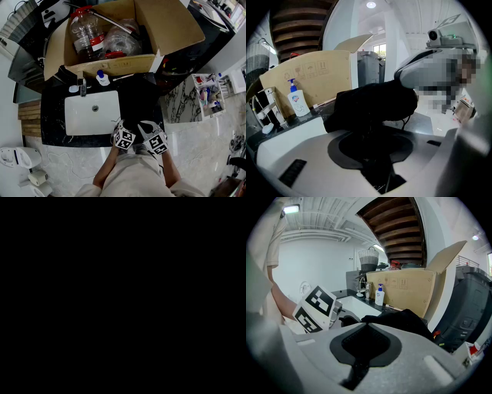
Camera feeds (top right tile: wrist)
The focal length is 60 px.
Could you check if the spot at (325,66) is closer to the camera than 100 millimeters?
No
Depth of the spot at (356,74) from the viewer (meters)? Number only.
0.649
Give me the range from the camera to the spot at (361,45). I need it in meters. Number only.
0.303
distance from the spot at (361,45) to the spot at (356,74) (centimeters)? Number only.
36.8
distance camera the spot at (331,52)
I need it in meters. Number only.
0.211
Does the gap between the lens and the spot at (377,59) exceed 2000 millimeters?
No
